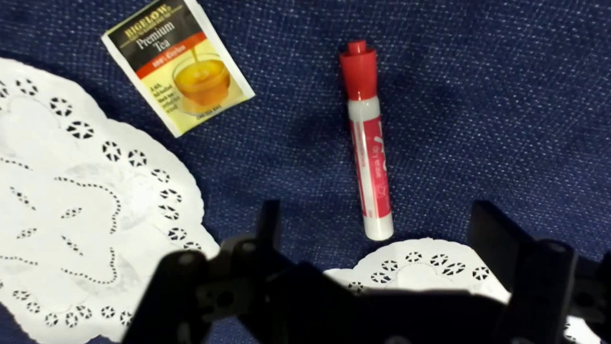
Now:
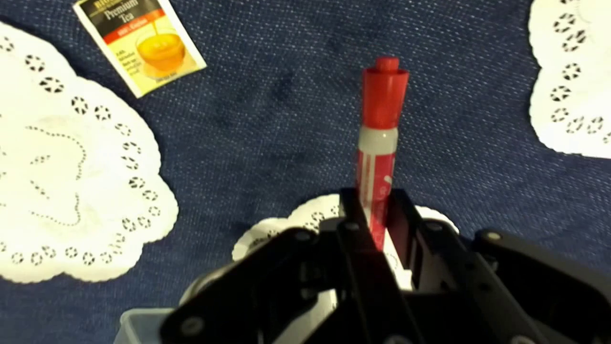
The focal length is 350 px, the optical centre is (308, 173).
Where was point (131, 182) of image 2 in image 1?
[170, 234]
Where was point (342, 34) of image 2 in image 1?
[422, 43]
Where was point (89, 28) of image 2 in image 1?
[120, 61]
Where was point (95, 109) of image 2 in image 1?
[129, 154]
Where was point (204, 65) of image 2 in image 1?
[252, 94]
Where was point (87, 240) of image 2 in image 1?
[125, 298]
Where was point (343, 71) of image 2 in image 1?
[423, 89]
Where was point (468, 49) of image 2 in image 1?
[588, 50]
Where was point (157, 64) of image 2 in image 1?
[198, 97]
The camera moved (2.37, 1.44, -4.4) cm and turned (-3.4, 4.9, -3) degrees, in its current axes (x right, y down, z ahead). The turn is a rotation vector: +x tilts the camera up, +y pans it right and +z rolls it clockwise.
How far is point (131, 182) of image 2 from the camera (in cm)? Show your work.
In image 1: (170, 234)
Lens distortion: small
Without the rotation = (170, 234) rotated by (3.4, -4.9, 3) degrees = (133, 206)
Shift in y = 206 - 182 = 24 px
Pixels from centre = 206 - 173 = 33 px
Depth = (focal length · move down - pixels from centre · move ahead) / shift = (350 · 1.44 - 33 · (-4.4)) / 24 = (504 - (-145.2)) / 24 = 649.2 / 24 = 27.1 cm
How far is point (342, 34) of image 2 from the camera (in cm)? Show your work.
In image 1: (422, 43)
Lens distortion: small
Without the rotation = (422, 43) rotated by (3.4, -4.9, 3) degrees = (399, 28)
Shift in x = 399 - 342 = 57 px
Pixels from centre = 399 - 308 = 91 px
Depth = (focal length · move right - pixels from centre · move ahead) / shift = (350 · 2.37 - 91 · (-4.4)) / 57 = (829.5 - (-400.4)) / 57 = 1229.9 / 57 = 21.6 cm
